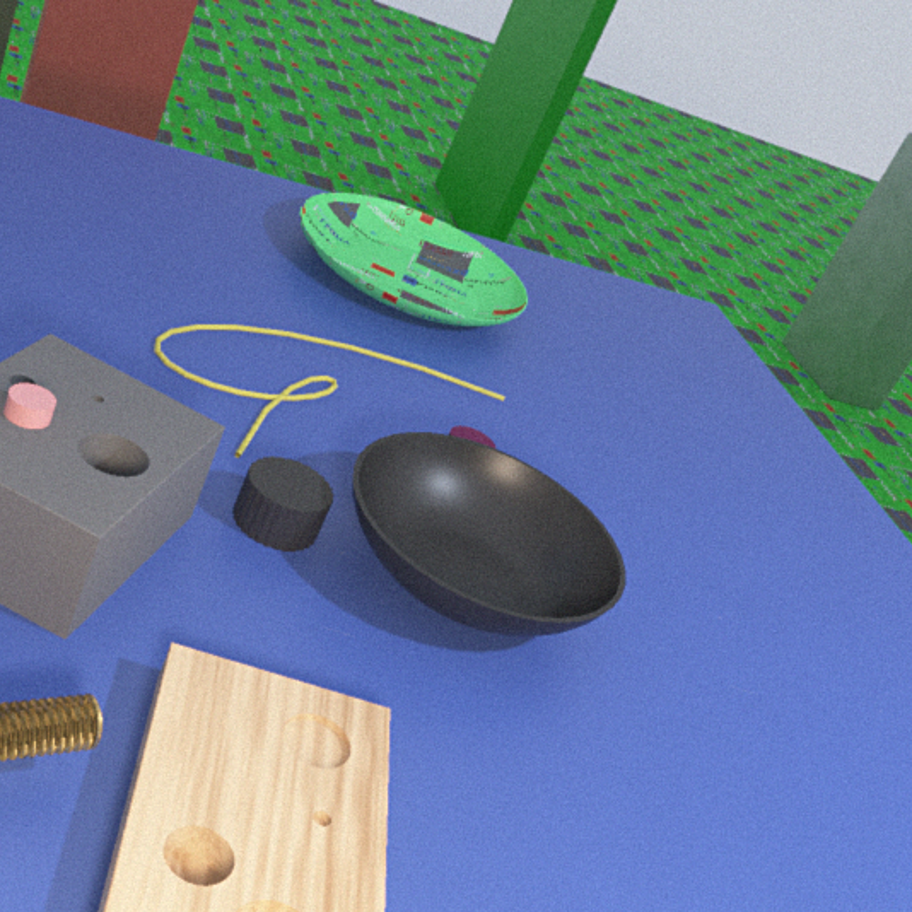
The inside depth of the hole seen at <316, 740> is 3 millimetres.
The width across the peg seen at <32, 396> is 19 millimetres.
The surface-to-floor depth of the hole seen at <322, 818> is 4 millimetres.
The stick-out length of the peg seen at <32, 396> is 9 millimetres.
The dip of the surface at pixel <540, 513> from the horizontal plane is 53°.
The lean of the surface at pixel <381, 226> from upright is 63°.
